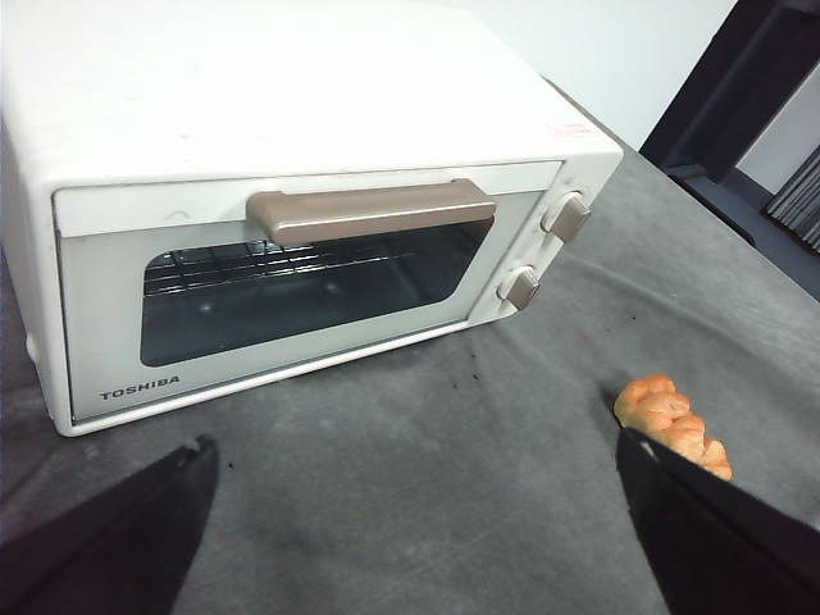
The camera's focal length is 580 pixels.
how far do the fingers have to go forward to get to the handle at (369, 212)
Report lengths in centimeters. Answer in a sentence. Along where the gripper points, the separation between its tips and the handle at (369, 212) is 16.6 centimeters.
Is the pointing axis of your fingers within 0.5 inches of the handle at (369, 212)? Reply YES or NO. NO.
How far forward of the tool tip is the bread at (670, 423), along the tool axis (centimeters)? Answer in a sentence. The fingertips would draw even with the bread at (670, 423) after a forward move of 30.8 centimeters.
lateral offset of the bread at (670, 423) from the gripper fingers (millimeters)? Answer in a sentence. The side-to-side move that centers the gripper on the bread at (670, 423) is 203 millimeters right.
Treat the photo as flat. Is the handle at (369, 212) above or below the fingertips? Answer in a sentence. The handle at (369, 212) appears above the fingertips in the photo.
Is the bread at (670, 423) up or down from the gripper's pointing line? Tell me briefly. You'd move down.
